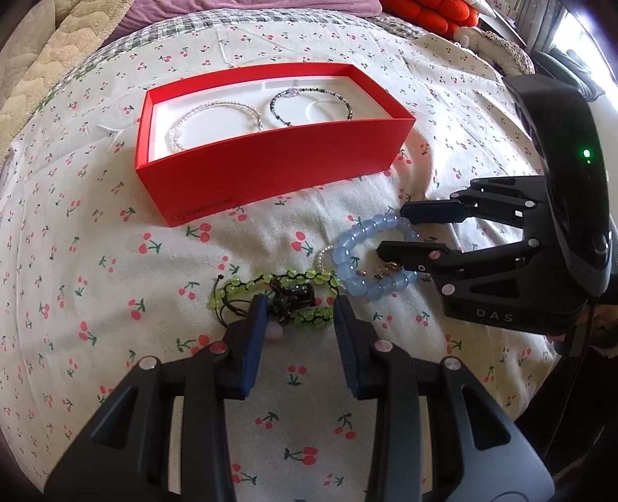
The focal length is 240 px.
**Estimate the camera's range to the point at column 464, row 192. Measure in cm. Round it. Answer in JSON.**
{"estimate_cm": 14}

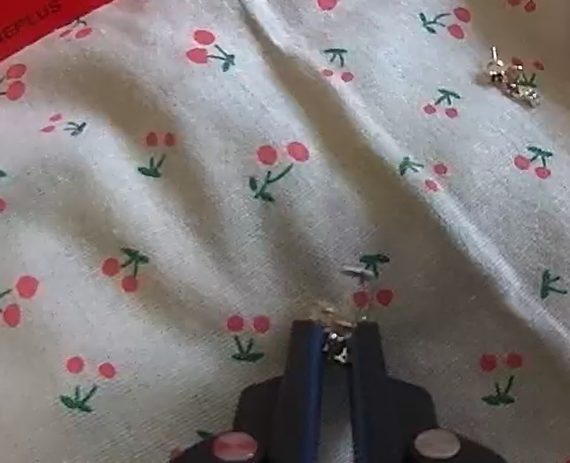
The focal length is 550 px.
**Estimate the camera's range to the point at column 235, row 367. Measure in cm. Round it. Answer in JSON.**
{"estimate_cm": 12}

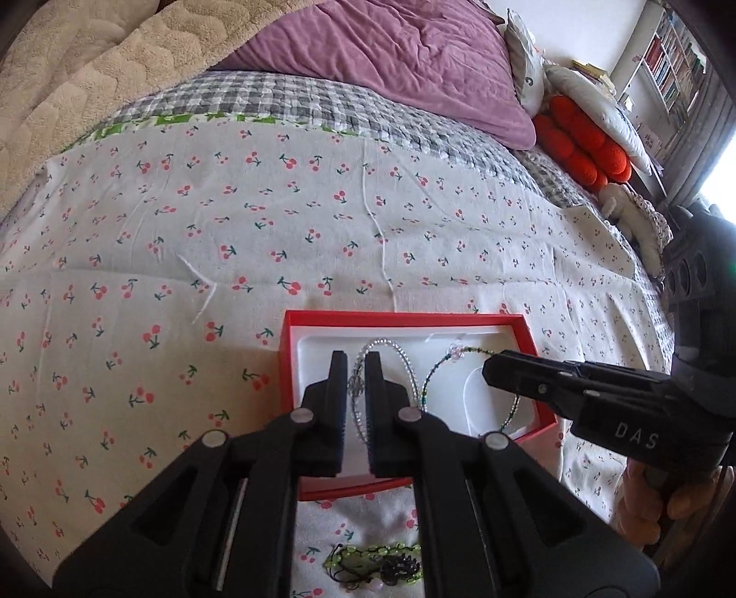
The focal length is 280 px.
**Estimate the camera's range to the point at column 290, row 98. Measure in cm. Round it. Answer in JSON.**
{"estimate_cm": 29}

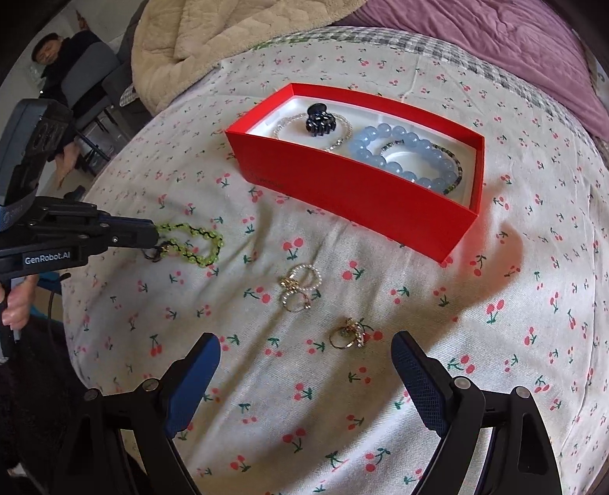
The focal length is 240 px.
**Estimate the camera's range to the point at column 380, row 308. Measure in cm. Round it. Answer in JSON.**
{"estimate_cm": 14}

